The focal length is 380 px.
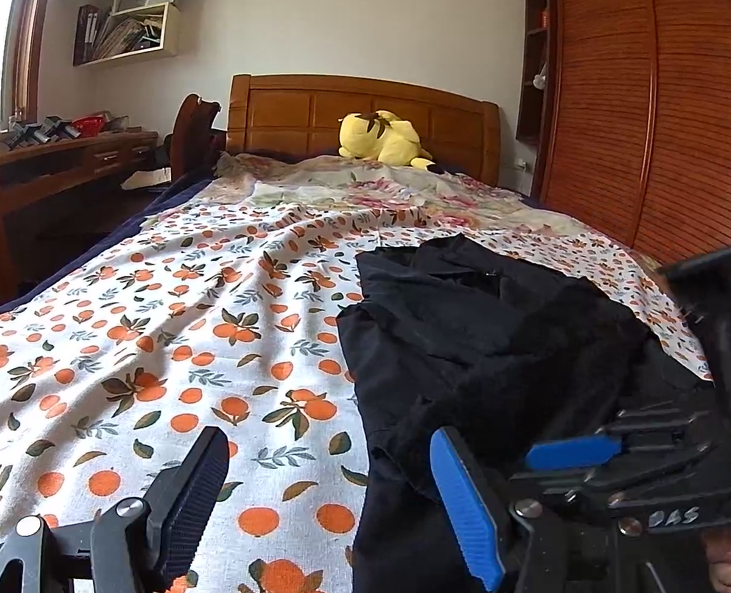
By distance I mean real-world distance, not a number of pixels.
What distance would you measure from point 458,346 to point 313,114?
5.601ft

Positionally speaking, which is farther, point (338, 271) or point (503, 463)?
point (338, 271)

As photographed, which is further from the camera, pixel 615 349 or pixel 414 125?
pixel 414 125

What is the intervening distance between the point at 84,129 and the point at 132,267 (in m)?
1.295

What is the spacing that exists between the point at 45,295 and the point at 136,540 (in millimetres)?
499

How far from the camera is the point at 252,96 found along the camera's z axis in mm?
1644

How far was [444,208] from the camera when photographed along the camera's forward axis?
110.6 centimetres

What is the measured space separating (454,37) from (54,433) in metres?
2.307

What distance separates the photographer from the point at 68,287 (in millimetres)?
397

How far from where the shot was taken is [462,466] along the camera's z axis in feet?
0.291

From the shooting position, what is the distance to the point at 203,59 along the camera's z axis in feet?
5.155

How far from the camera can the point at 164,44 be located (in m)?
1.343

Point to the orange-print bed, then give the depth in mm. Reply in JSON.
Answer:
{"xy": [126, 359], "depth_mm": 261}

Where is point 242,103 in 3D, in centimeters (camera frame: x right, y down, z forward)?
(-58.3, -98.7, 164.3)

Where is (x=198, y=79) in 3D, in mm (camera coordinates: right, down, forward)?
(-838, -1183, 1615)

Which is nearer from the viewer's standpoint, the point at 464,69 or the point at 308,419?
the point at 308,419

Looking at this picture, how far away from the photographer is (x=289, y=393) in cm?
27.3

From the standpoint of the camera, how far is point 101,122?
1.265 meters
